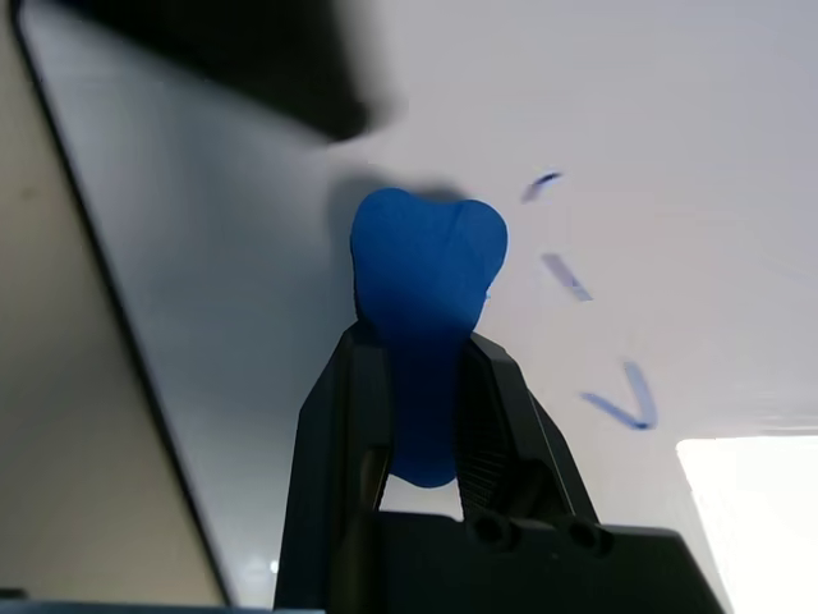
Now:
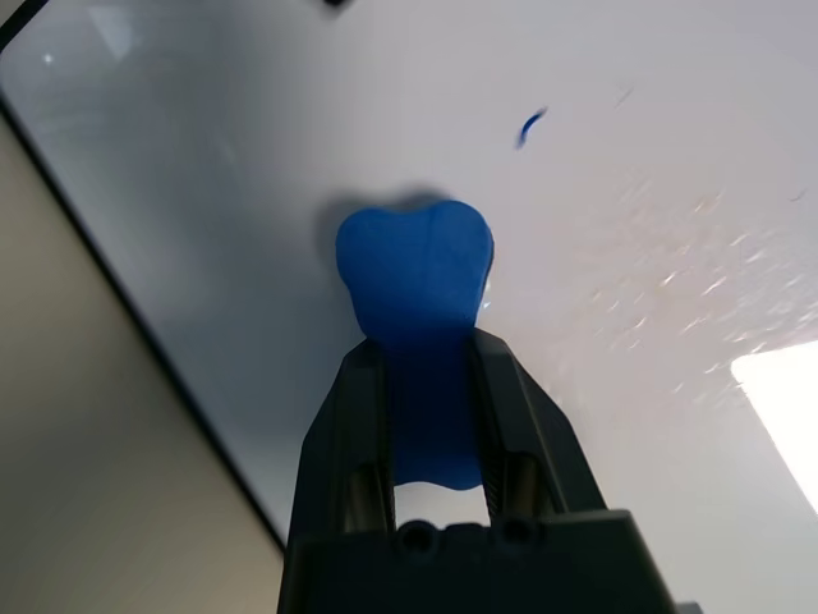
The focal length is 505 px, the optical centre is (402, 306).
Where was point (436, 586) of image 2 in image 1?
on the gripper
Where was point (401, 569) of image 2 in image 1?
on the gripper
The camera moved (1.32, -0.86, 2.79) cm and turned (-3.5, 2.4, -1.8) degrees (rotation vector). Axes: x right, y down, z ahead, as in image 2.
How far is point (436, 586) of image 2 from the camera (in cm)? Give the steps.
Match in image 1: it moves with the camera, so can't triangulate
Depth ~ 6.2 cm
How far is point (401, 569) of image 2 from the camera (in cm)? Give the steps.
Match in image 1: it moves with the camera, so can't triangulate
Depth ~ 6.4 cm
